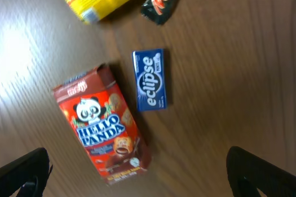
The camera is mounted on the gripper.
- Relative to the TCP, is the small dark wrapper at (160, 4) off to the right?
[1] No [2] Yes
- 2
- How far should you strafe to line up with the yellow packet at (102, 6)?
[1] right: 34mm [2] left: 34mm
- 2
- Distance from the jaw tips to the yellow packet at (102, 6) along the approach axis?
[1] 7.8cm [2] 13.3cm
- 2
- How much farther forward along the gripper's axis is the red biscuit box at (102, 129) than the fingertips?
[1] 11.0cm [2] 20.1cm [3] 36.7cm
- 1
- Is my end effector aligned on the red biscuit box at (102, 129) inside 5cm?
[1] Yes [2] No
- 2
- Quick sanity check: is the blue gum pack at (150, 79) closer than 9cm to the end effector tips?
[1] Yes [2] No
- 2
